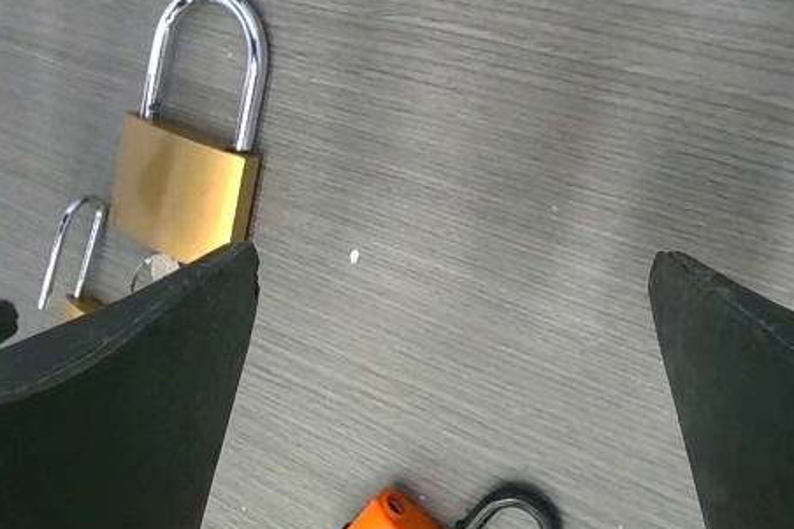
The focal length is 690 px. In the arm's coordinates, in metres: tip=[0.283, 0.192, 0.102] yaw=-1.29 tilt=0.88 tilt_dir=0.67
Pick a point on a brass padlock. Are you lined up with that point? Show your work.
Brass padlock: at (79, 297)
Where the gripper would land, going straight down: (564, 220)
Gap right in the picture: about -0.234 m
Gap up in the picture: about -0.051 m
Picture right, in the arm's axes = (cos(yaw), sin(yaw)) = (cos(-1.29), sin(-1.29)) = (0.277, -0.961)
Picture up, in the arm's axes = (-sin(yaw), cos(yaw)) = (0.961, 0.277)
Move = gap right * picture right + gap up * picture up = -0.234 * (0.277, -0.961) + (-0.051) * (0.961, 0.277) = (-0.114, 0.211) m
Goal = tip + move = (0.283, 0.192) + (-0.114, 0.211) = (0.169, 0.403) m
Length of the move = sqrt((-0.114)^2 + 0.211^2) = 0.240 m
Lined up (within 0.02 m)? 0.240 >= 0.02, so no
